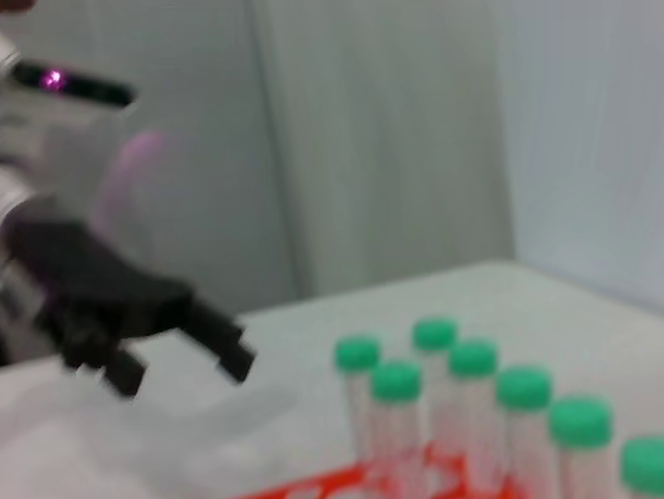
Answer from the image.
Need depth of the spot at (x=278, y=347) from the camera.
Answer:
Approximately 30.3 inches
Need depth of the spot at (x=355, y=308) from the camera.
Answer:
Approximately 33.5 inches
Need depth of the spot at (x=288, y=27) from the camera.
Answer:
Approximately 69.2 inches
